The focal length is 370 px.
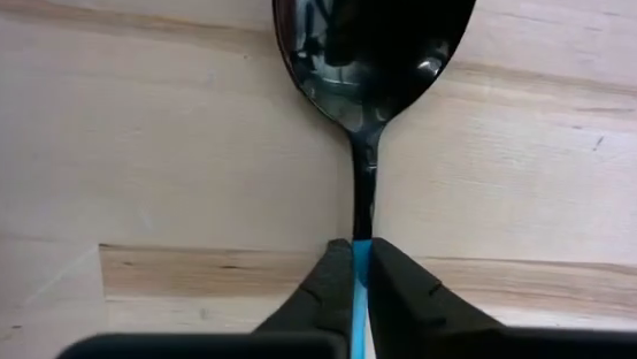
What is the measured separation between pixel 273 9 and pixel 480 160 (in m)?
0.07

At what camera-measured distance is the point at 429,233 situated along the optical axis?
10.9cm

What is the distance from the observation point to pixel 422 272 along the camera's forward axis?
8.1cm

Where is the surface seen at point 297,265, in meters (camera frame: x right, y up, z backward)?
(-0.006, -0.025, -0.108)

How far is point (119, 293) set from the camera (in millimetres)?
105

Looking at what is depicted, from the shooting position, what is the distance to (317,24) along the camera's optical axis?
0.263 feet

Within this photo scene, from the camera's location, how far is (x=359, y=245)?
0.330 feet

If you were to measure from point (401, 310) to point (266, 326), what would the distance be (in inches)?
0.96

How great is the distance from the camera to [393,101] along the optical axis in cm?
8.6

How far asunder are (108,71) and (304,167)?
0.163 feet

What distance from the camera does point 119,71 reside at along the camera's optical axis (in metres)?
0.08

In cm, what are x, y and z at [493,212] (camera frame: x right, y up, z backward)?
(5.1, -1.0, -10.8)

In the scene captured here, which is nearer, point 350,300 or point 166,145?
point 350,300

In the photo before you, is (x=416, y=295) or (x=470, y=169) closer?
(x=416, y=295)

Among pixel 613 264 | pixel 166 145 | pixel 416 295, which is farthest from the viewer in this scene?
pixel 613 264

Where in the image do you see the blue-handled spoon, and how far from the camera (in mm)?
(366, 56), 82 mm

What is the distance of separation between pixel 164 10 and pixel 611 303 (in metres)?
0.17

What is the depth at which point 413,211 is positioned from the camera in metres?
0.10
